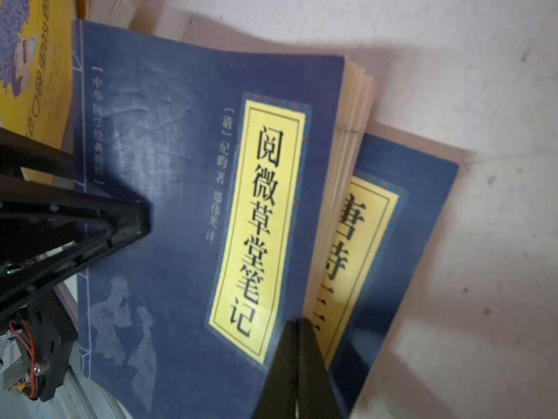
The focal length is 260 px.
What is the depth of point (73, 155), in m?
0.13
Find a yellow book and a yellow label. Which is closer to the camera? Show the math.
Yellow book: pixel (26, 66), depth ≈ 19.7 cm
Yellow label: pixel (248, 288), depth ≈ 10.5 cm
Depths: 10.5 < 19.7
Closer: yellow label
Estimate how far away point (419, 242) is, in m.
0.09
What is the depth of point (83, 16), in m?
0.14
